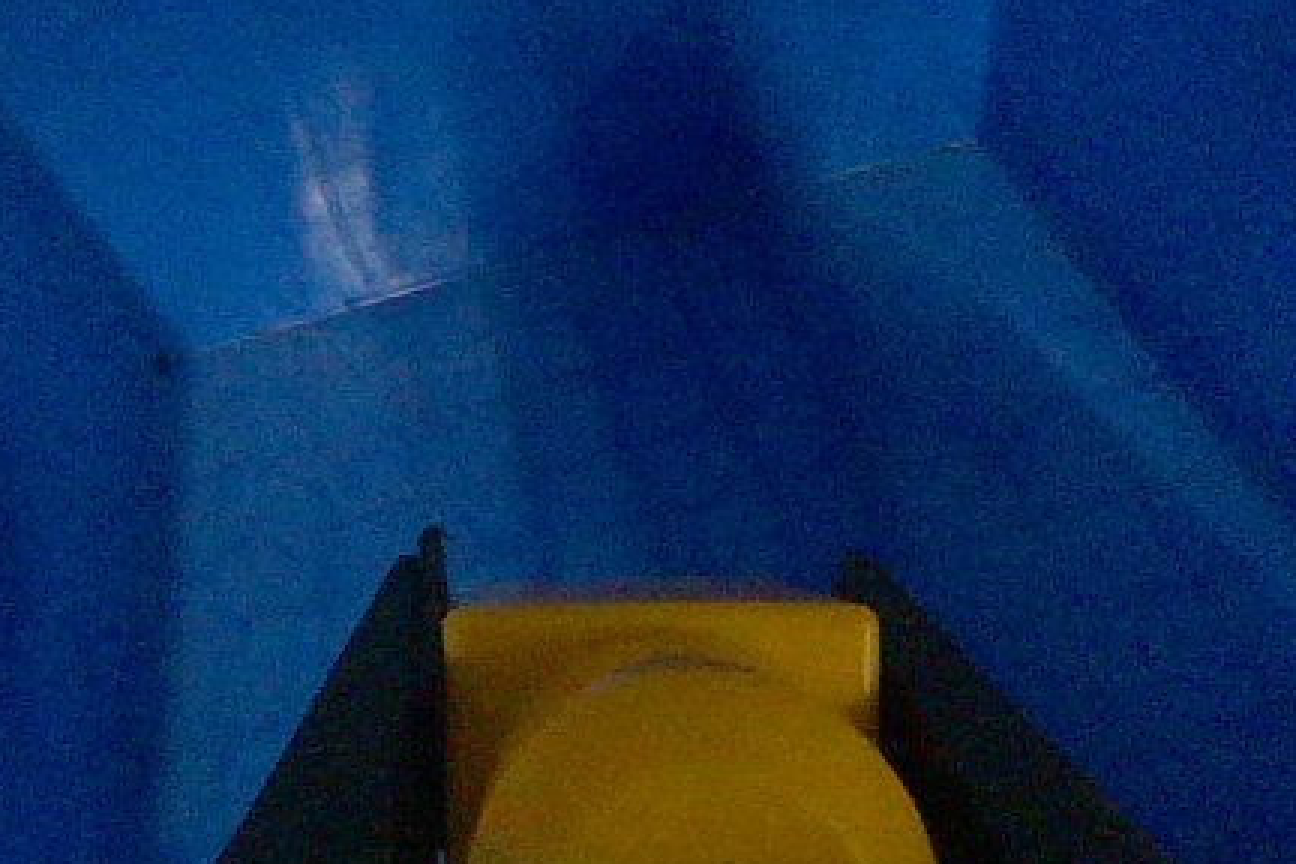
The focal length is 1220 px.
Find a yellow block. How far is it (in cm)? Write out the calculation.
Pixel: (691, 850)
Edges: (448, 811), (916, 811)
Size in the image = 916 - 448 = 468 px
Real size ≈ 2.8 cm
Distance = focal length * real size / size in the image = 1220 * 2.8 / 468 = 7.3 cm
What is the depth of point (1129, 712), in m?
0.281
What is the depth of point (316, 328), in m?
0.440
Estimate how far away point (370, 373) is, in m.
0.418
